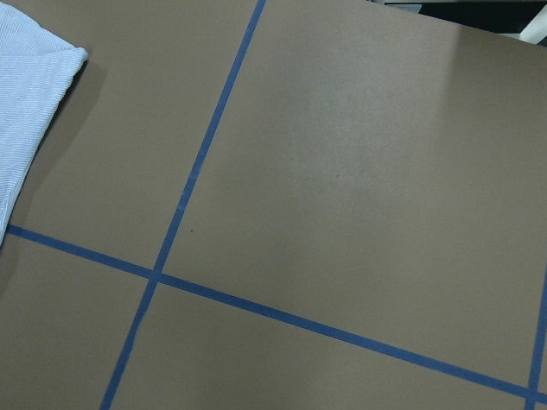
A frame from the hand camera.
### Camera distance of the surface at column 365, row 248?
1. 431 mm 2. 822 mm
1.

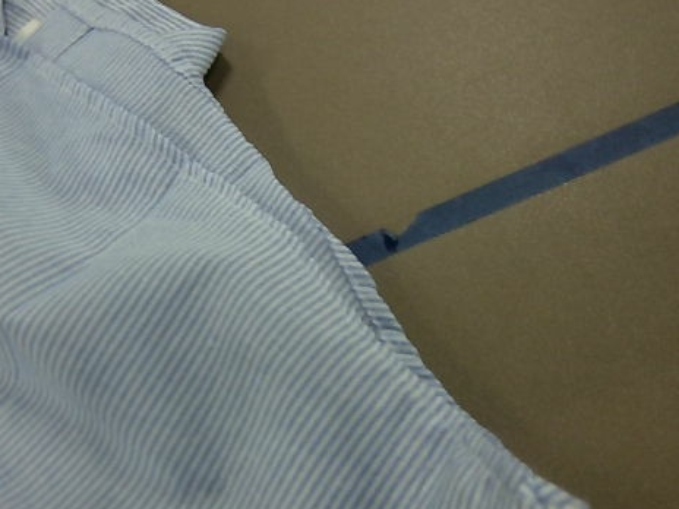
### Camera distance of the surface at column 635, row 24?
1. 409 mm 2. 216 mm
2.

